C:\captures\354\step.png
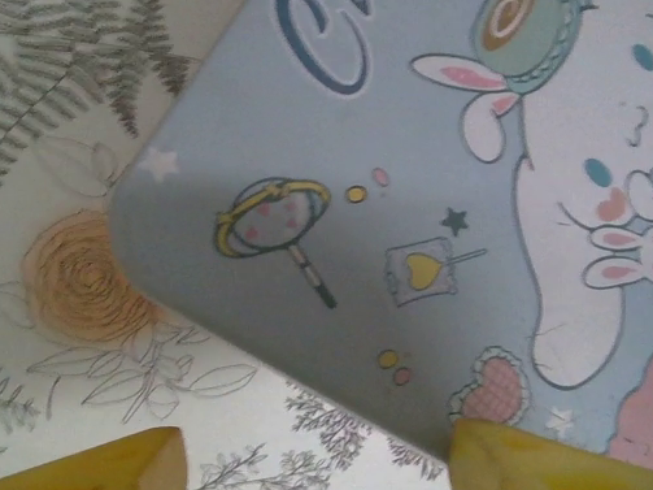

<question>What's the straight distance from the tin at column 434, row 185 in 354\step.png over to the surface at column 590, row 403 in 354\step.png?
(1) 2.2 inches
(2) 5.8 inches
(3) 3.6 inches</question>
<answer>1</answer>
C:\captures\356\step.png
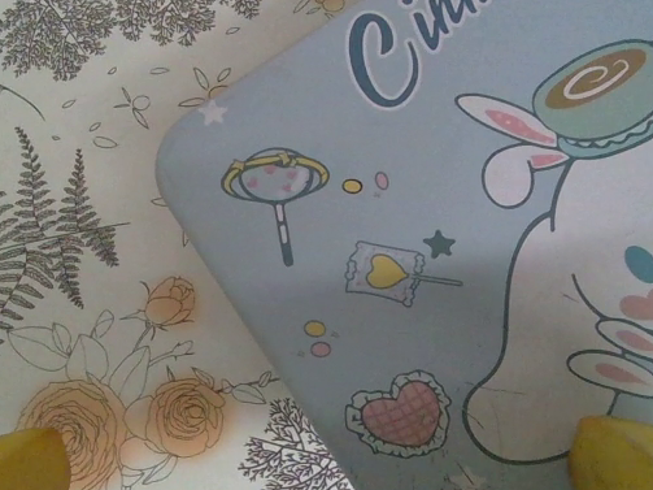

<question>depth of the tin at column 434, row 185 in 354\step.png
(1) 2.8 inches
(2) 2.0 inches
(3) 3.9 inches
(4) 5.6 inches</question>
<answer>3</answer>
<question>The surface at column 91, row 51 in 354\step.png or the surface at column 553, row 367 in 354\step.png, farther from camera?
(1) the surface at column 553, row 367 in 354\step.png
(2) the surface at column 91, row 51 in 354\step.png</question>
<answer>2</answer>
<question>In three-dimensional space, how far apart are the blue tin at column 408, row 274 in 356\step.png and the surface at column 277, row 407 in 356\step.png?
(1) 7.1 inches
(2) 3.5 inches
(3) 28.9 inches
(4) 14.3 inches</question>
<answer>2</answer>
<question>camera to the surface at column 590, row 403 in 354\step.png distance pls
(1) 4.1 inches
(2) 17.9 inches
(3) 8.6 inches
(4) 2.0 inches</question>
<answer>1</answer>
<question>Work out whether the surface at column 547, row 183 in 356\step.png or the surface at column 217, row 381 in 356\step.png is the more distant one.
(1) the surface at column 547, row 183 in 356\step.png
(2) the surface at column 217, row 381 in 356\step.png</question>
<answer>2</answer>
